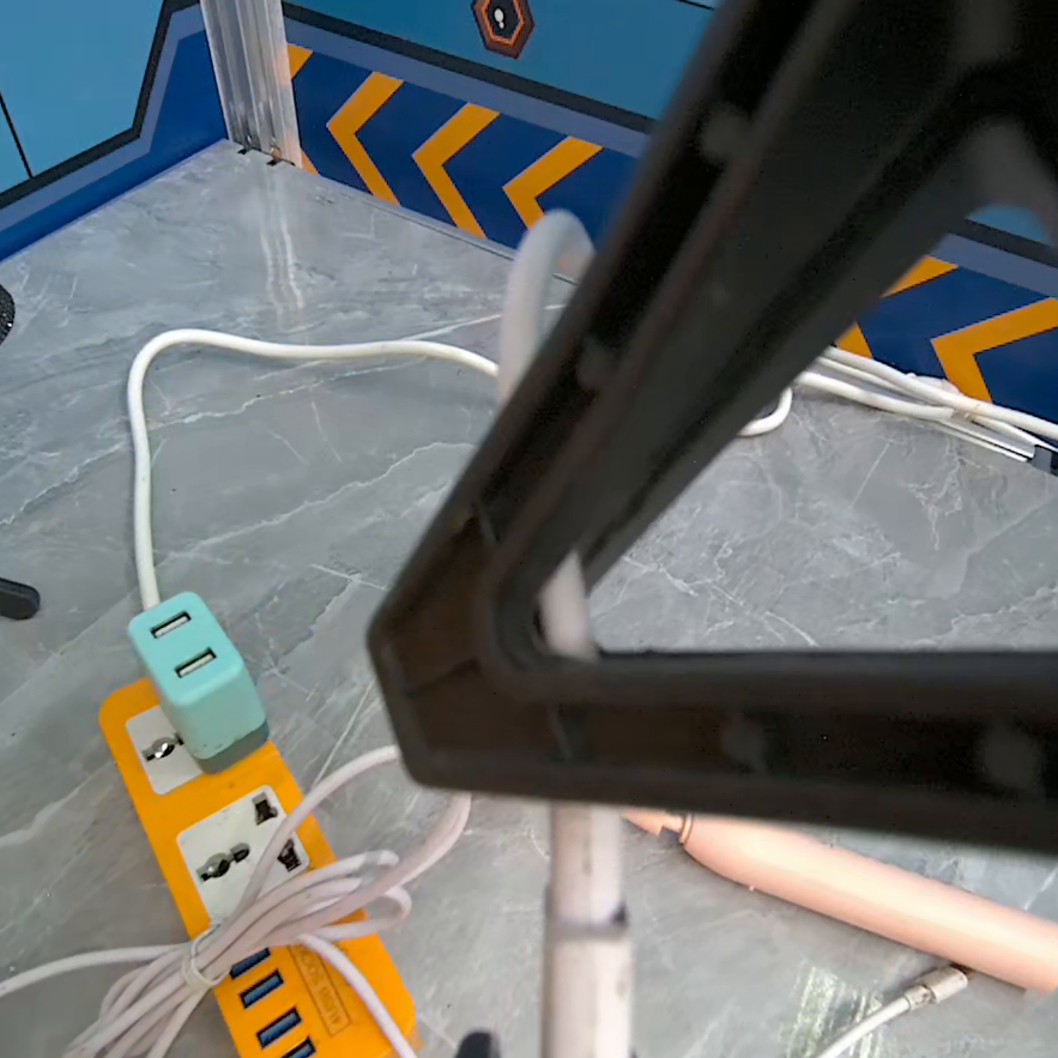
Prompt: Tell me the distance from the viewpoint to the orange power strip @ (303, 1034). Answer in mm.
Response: It's about 241mm away.

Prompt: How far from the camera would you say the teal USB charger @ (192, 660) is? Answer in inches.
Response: Somewhere near 10.2in.

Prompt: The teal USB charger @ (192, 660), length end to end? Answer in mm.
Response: around 56mm

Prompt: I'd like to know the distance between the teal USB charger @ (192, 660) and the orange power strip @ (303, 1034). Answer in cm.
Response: Roughly 11.3cm in a straight line.

